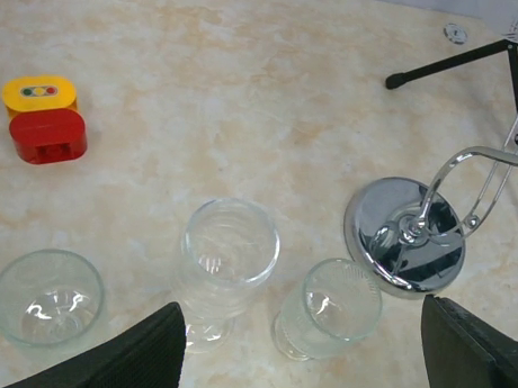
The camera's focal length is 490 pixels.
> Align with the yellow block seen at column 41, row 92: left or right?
Left.
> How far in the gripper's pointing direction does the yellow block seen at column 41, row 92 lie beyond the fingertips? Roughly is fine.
32 centimetres.
